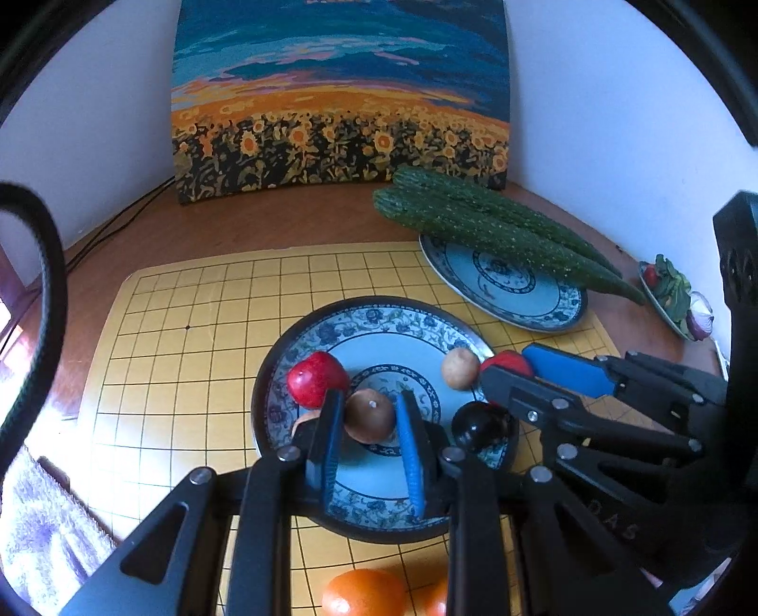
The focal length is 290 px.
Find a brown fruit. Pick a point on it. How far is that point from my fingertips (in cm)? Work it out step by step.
Where the fingertips would meet: pixel (365, 398), depth ≈ 13.1 cm
Brown fruit: pixel (369, 411), depth ≈ 11.6 cm
Forward = object depth − fingertip depth = 11.6 − 13.1 = -1.5 cm
Right of the fingertips ≈ 0.2 cm
Down from the fingertips ≈ 0.2 cm
Straight-line distance = √(forward² + right² + down²) = √((-1.5)² + 0.2² + 0.2²) = 1.5 cm
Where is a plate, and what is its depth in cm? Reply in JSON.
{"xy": [517, 296], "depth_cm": 22.7}
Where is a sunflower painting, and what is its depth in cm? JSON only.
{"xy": [285, 90], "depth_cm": 25.9}
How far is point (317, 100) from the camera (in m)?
0.28
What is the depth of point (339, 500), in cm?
12.0
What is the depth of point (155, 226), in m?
0.27
